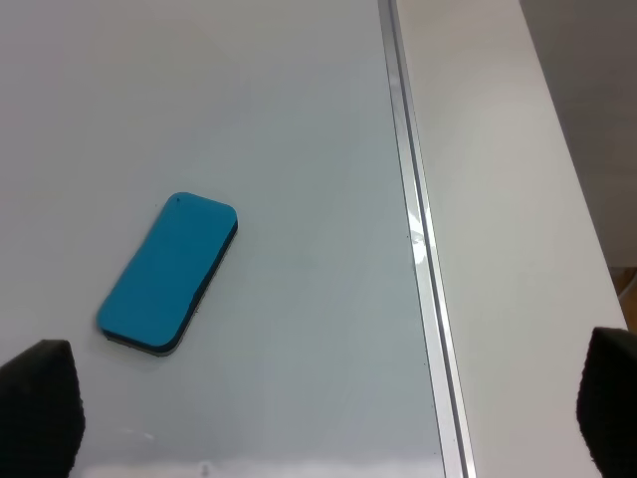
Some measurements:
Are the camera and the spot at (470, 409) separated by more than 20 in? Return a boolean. False
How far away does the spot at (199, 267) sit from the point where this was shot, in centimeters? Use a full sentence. The distance from the camera to the spot at (199, 267) is 38.0 cm.
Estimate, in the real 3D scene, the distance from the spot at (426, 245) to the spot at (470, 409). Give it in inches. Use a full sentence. The distance separating the spot at (426, 245) and the spot at (470, 409) is roughly 4.7 in.
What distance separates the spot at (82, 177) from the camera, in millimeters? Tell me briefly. The spot at (82, 177) sits 446 mm from the camera.
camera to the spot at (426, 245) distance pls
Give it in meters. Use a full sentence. The z-distance from the camera to the spot at (426, 245) is 0.421 m.
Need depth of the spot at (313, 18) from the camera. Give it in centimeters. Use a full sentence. Looking through the camera, the spot at (313, 18) is about 58.4 cm away.
